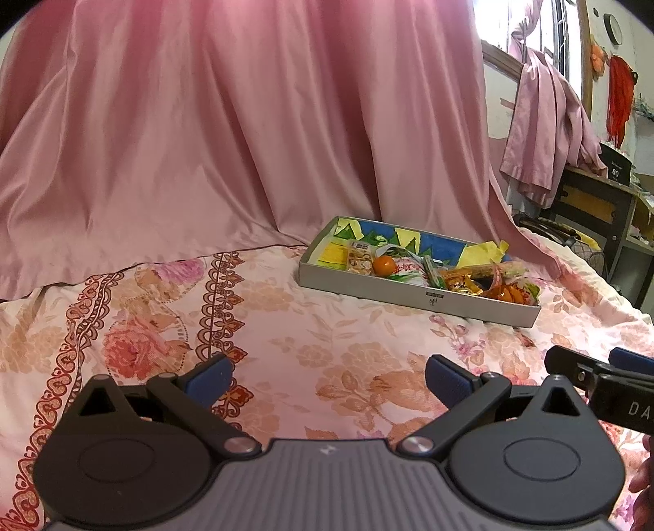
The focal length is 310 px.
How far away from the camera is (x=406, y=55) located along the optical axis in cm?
44.9

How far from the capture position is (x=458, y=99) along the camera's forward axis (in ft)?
1.627

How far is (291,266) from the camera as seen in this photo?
1.472 feet

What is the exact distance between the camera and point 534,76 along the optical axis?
60.8 cm

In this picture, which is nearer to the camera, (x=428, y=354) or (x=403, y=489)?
(x=403, y=489)

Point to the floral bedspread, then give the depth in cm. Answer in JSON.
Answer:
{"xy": [311, 335], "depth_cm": 32.3}

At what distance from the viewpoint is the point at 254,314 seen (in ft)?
1.118

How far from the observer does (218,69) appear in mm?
376

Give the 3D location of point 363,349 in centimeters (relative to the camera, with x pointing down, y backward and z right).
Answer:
(6.8, -31.3, 3.5)

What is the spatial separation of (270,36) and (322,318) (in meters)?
0.485

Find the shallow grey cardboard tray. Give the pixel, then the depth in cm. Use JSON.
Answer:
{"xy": [409, 292], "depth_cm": 38.0}

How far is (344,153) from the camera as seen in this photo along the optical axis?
56.0 cm

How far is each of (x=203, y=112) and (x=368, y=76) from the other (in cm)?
30.7

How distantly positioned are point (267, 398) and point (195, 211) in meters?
0.399

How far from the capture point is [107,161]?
0.391 metres

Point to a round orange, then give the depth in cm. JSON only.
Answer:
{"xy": [384, 266], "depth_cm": 42.3}

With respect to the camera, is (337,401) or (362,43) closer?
(337,401)

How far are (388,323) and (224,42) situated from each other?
1.600 ft

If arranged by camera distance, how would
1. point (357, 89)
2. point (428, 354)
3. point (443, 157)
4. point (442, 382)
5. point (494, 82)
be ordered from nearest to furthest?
point (442, 382), point (428, 354), point (357, 89), point (443, 157), point (494, 82)

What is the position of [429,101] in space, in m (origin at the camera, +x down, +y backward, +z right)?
(-0.372, -0.511, 0.203)
